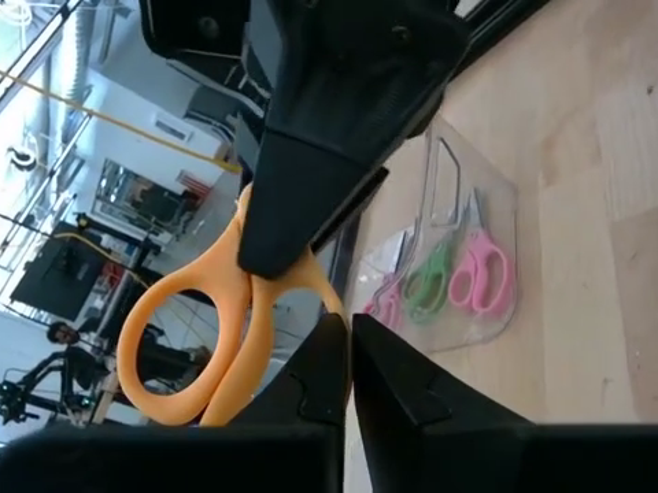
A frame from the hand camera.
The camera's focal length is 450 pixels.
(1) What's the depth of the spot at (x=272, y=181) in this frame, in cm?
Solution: Approximately 10.9cm.
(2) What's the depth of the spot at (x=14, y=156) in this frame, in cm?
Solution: Approximately 427.0cm.
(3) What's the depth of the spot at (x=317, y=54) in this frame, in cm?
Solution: Approximately 11.3cm.
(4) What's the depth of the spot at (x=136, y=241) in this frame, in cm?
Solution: Approximately 272.3cm.
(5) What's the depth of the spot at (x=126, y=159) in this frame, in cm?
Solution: Approximately 497.1cm.
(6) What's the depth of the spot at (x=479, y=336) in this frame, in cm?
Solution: Approximately 33.2cm.
